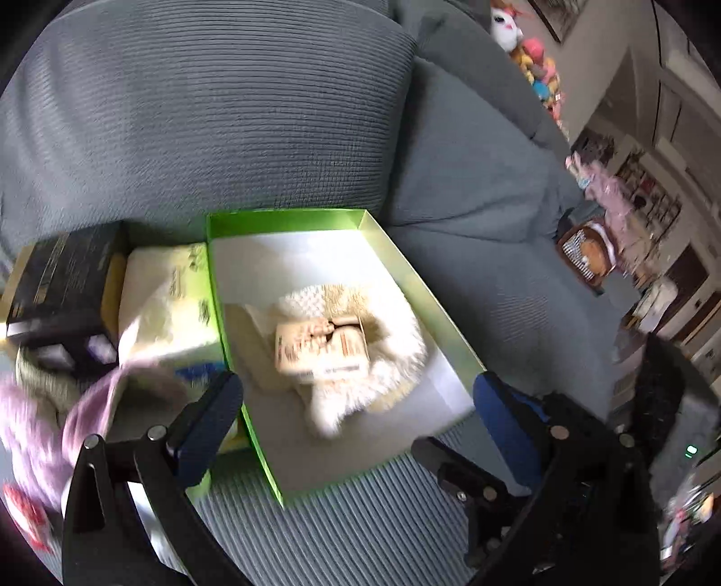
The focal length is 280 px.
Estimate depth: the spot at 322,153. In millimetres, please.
Approx. 280 mm.
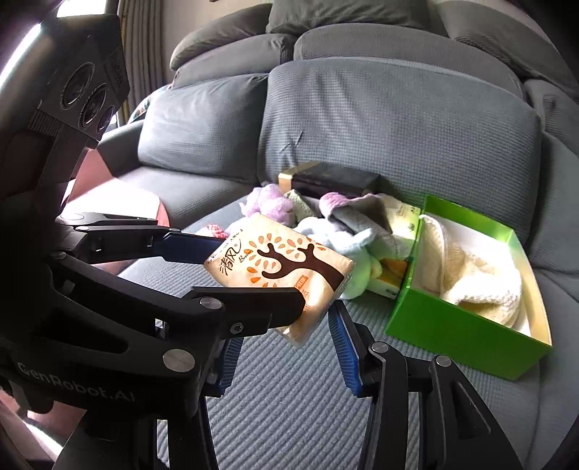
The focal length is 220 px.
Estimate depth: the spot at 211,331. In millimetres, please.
Approx. 61 mm.
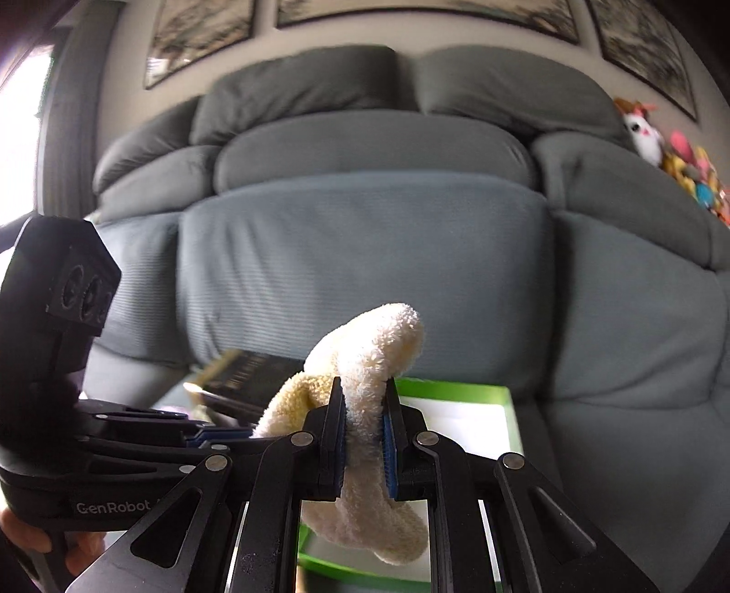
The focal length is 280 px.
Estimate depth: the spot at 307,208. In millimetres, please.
Approx. 383 mm.
